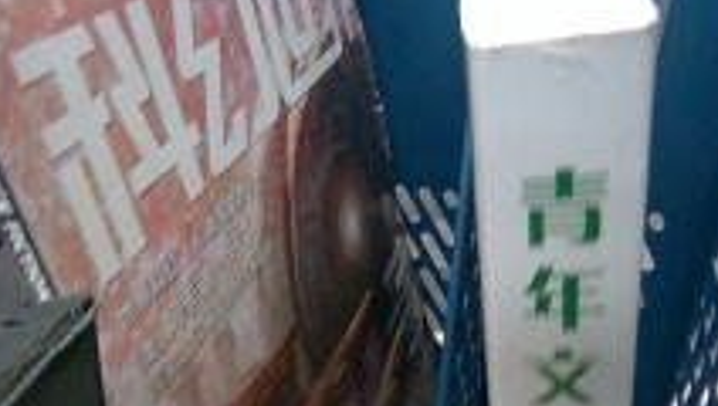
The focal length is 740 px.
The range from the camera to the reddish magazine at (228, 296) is 17 centimeters.
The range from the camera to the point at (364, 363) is 25 centimeters.
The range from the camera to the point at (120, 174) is 13 centimeters.
